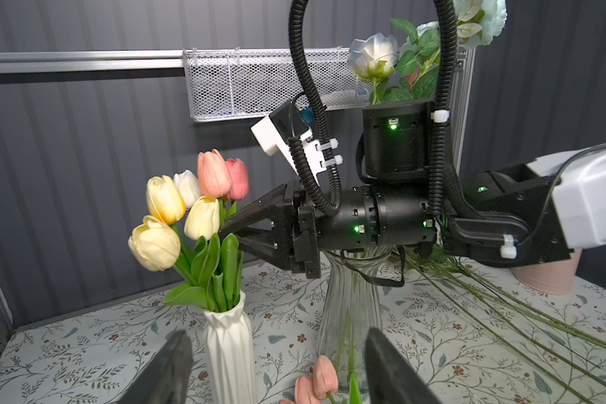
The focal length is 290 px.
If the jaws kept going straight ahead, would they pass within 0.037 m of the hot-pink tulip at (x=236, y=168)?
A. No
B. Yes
A. No

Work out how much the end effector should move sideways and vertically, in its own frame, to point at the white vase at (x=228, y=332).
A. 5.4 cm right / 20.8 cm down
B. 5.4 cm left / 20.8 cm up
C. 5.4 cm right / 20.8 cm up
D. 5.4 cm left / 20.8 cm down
D. 5.4 cm left / 20.8 cm down

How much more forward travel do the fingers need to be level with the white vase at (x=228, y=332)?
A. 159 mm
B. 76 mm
A. 159 mm

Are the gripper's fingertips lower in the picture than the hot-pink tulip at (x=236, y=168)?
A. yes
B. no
A. yes

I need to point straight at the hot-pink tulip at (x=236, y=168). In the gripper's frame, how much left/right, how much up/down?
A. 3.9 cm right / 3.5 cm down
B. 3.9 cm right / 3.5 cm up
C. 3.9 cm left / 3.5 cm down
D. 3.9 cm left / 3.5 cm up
C. 3.9 cm left / 3.5 cm down

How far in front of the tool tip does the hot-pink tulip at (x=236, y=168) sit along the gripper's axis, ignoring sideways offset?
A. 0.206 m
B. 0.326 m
A. 0.206 m

